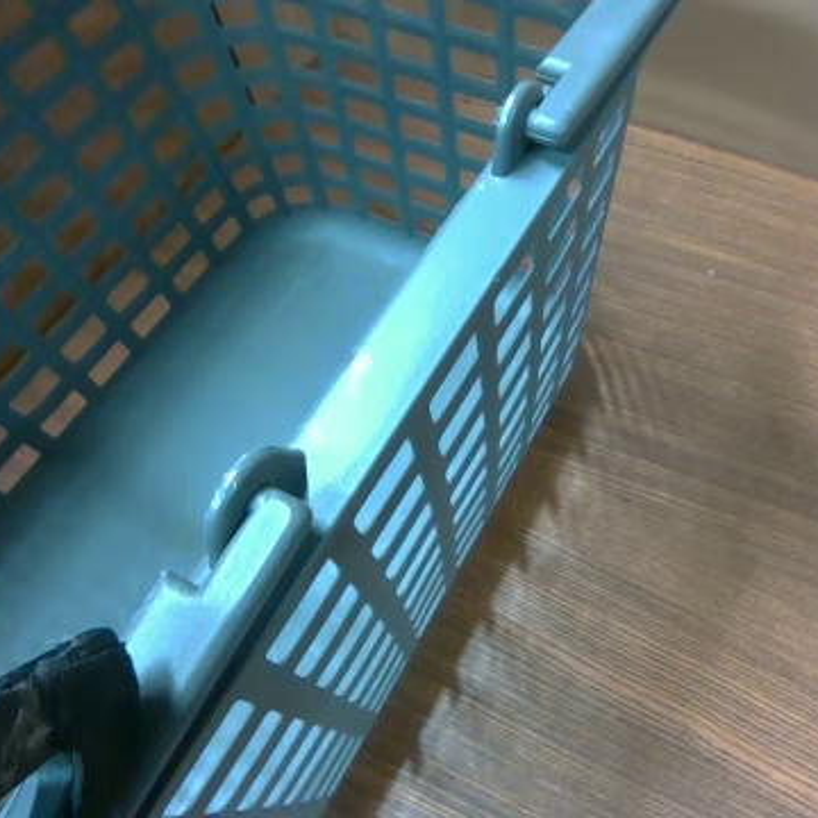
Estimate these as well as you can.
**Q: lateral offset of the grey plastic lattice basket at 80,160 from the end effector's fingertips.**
210mm left.

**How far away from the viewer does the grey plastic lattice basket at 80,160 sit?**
349mm.

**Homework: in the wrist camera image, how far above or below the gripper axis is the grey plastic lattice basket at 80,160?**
26mm up.

